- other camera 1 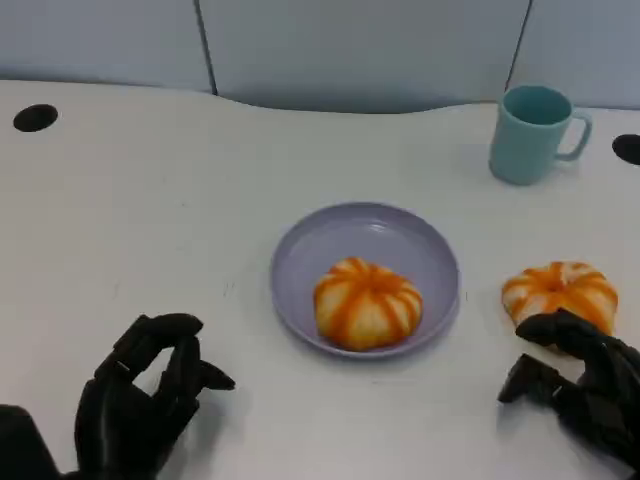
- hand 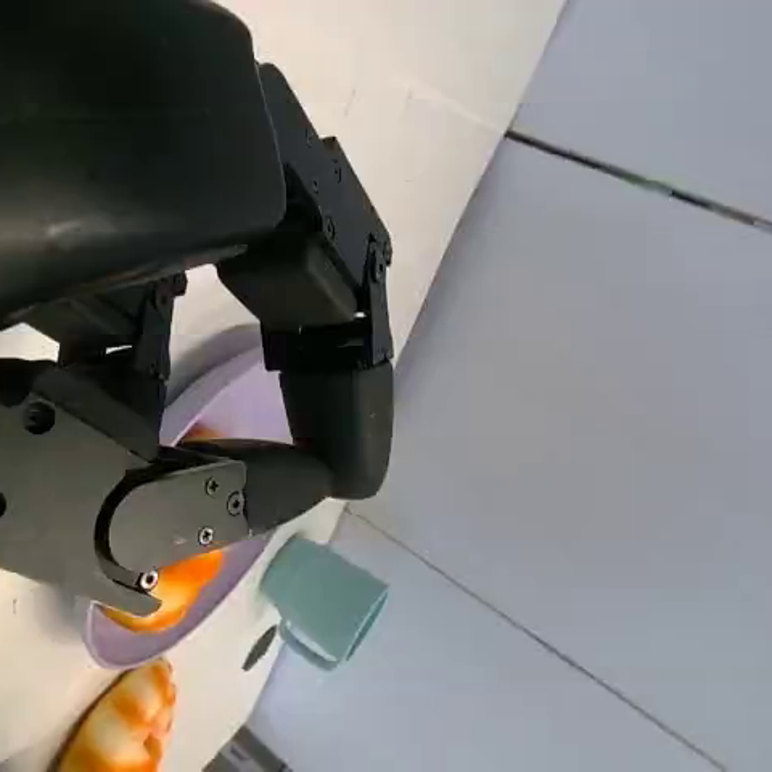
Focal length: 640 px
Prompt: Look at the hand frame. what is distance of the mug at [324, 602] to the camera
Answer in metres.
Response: Close to 0.523 m.

